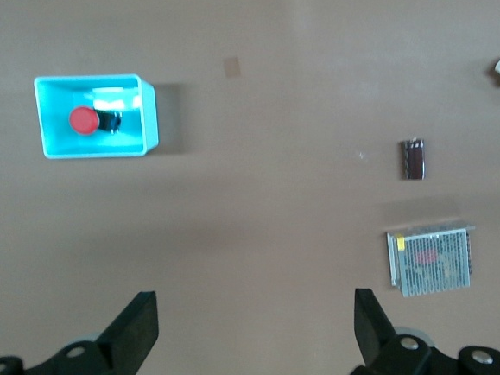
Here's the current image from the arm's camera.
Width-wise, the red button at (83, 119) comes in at 3.9 centimeters.
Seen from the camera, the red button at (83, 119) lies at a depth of 44.8 centimeters.
